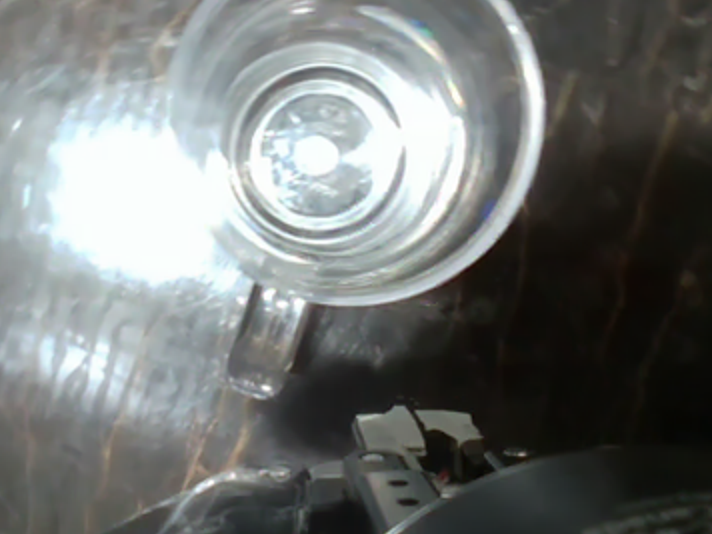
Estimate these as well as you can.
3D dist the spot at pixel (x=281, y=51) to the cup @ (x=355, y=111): 3.7 cm
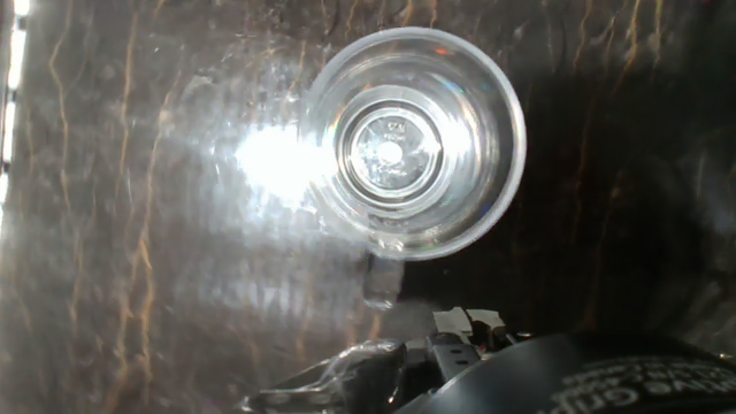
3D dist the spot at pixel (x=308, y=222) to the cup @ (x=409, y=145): 8.2 cm
